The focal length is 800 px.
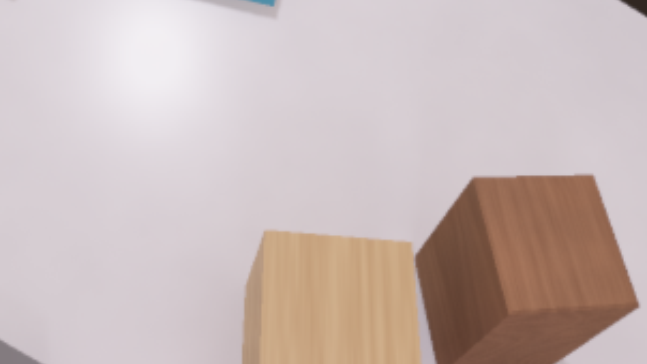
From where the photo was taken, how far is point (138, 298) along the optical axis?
1.234 ft

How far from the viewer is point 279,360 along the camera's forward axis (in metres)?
0.310

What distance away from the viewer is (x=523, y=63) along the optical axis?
0.499 metres

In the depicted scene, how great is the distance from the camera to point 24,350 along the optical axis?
1.164ft

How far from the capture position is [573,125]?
0.482 m

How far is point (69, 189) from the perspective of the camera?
0.395 m

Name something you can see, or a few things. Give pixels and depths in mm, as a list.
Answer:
- cube (328, 332): 320 mm

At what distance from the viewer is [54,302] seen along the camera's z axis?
367 millimetres
